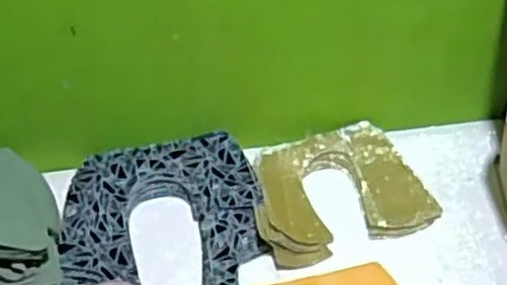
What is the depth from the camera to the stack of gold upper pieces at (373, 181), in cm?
72.7
